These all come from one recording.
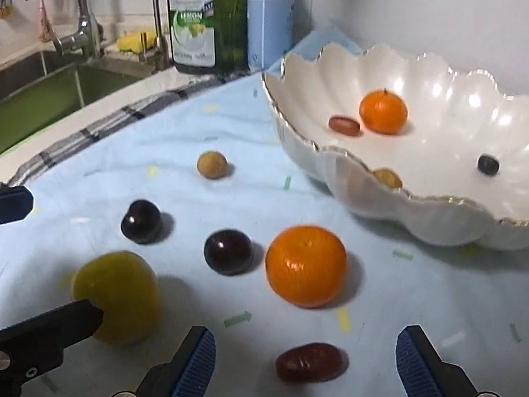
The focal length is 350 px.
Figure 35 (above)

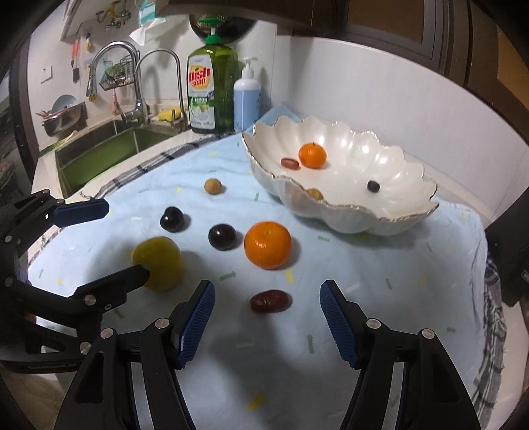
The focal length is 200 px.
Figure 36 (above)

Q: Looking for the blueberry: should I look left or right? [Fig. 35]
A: left
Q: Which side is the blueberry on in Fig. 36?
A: left
